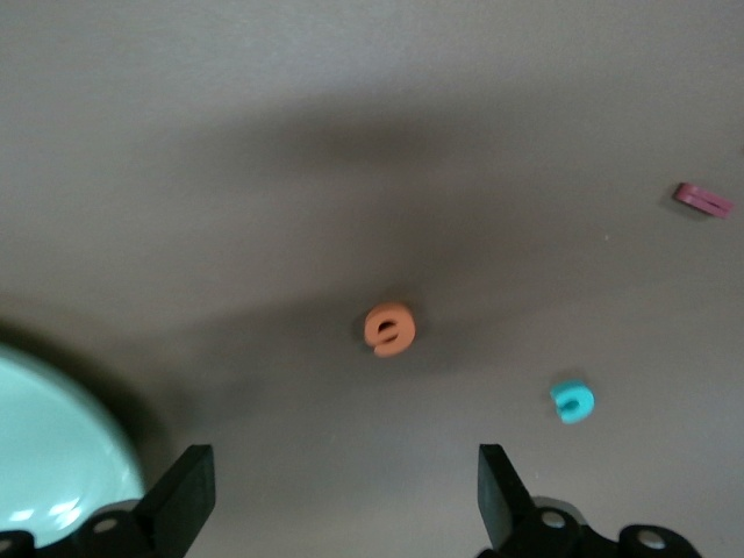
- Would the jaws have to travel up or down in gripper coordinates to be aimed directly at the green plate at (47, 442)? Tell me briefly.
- Shift down.
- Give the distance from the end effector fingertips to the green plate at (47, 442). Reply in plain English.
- Distance from the fingertips to the green plate at (47, 442): 18.1 cm.
